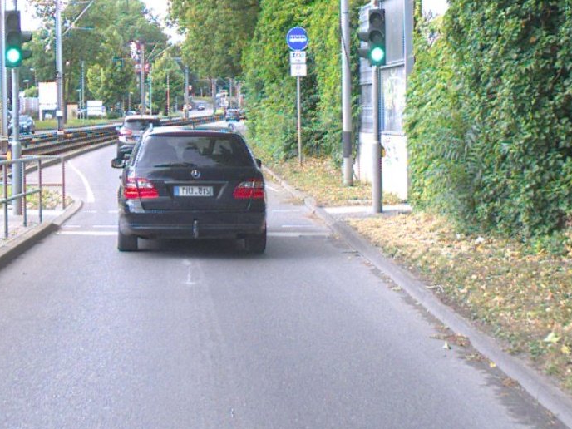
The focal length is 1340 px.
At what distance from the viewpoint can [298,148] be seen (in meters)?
38.4

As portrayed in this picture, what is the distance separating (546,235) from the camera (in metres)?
13.3

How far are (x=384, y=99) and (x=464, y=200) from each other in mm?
10809

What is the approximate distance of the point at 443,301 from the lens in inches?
448

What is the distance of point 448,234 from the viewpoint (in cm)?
1584

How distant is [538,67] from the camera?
13.3 m

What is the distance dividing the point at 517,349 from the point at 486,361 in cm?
22

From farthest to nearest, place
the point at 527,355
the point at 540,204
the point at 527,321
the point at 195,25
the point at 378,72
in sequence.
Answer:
the point at 195,25 > the point at 378,72 > the point at 540,204 > the point at 527,321 > the point at 527,355

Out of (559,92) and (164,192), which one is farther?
(164,192)

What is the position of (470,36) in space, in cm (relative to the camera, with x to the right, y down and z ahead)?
(204, -187, 1485)

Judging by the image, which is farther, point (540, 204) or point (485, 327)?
point (540, 204)

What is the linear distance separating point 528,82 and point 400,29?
450 inches

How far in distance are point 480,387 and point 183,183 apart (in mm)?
7102

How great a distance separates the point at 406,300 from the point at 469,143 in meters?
3.44

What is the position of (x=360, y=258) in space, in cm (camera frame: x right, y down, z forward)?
(88, 49, 1606)

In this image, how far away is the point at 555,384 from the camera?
7908 millimetres

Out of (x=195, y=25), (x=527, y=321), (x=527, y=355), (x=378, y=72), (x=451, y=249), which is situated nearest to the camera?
(x=527, y=355)

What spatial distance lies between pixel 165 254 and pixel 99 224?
5121 millimetres

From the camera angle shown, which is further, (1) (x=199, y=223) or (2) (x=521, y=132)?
(1) (x=199, y=223)

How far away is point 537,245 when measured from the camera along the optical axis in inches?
521

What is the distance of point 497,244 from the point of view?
1436cm

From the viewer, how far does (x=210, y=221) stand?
1481cm

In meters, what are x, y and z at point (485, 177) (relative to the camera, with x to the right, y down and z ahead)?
(2.17, -0.39, 14.76)
